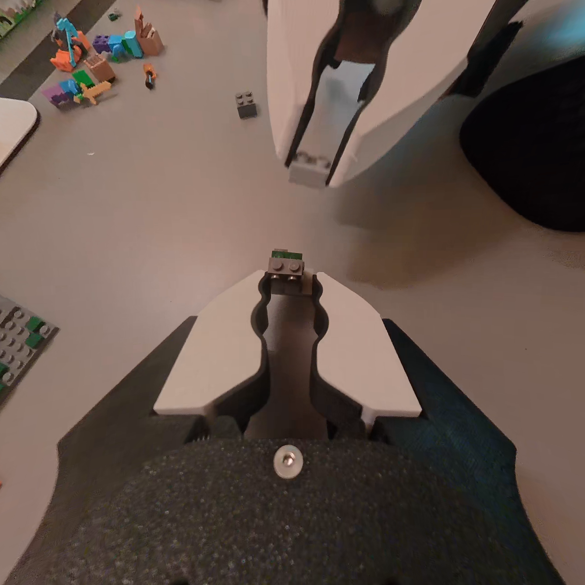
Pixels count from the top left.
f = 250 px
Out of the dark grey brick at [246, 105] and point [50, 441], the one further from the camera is the dark grey brick at [246, 105].
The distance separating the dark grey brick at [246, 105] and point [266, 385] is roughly 0.230 m.
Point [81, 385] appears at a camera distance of 0.151 m.
